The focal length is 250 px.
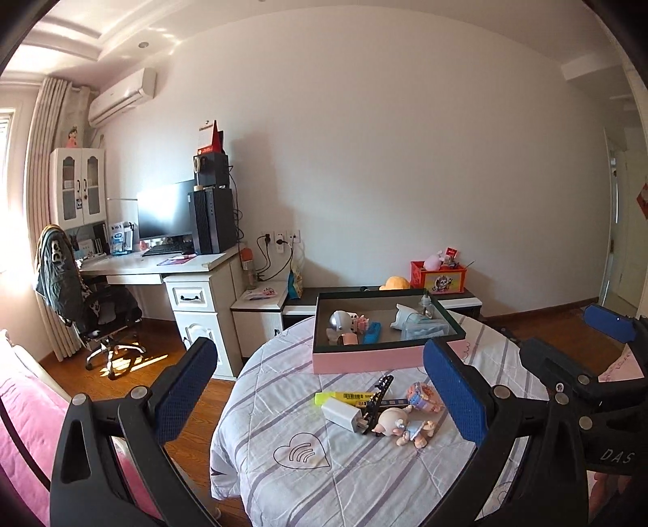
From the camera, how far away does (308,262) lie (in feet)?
5.432

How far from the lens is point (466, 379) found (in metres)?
0.072

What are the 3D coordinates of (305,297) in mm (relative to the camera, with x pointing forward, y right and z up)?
(1549, -78, -191)

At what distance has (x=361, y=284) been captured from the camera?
1671 mm

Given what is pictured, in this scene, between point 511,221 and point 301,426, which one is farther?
point 511,221

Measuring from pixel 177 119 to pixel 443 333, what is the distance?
209.0cm

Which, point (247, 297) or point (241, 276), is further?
point (241, 276)

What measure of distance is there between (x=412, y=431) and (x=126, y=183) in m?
2.419

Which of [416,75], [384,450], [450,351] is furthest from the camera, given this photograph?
[416,75]

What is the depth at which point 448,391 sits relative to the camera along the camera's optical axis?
0.081 m

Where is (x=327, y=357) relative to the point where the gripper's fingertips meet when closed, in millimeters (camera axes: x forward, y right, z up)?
(272, 17, -118)

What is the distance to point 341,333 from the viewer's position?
471mm

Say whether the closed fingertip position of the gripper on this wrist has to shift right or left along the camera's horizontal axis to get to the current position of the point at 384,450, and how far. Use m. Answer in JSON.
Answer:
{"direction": "right", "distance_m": 0.084}

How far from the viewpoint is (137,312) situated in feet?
4.792

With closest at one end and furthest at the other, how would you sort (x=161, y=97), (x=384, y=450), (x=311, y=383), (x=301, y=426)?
(x=384, y=450), (x=301, y=426), (x=311, y=383), (x=161, y=97)

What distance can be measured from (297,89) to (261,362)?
64.91 inches

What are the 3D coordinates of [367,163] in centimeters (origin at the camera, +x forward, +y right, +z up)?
(147.0, 31.4, 65.4)

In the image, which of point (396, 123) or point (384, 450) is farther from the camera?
point (396, 123)

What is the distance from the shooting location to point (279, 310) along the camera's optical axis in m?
1.332

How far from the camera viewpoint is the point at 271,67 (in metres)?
1.321

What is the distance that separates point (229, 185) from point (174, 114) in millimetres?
839

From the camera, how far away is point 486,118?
4.246ft

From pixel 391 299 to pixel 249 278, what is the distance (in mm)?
1142

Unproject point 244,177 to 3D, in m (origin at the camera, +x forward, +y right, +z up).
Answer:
(1.536, -0.487, 0.590)

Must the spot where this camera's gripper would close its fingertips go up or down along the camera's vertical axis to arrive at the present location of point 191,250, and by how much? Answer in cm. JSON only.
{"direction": "up", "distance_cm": 13.8}

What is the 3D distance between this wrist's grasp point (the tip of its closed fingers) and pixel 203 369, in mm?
63

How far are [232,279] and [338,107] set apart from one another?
1279mm
